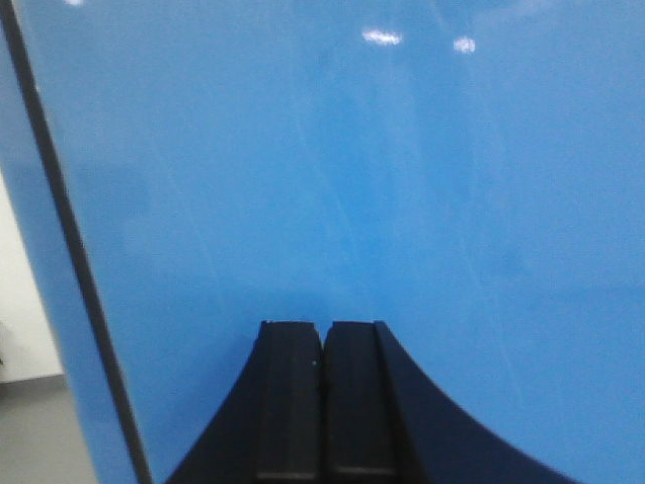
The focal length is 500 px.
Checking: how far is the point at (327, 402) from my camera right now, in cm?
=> The depth is 8.5 cm.
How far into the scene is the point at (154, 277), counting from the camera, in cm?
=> It's about 13.5 cm away.
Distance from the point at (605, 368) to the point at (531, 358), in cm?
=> Close to 2.6 cm.
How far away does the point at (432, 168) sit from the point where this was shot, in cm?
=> I'd estimate 13.6 cm.
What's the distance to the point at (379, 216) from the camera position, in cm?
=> About 13.7 cm.
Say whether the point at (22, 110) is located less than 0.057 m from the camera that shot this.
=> nope
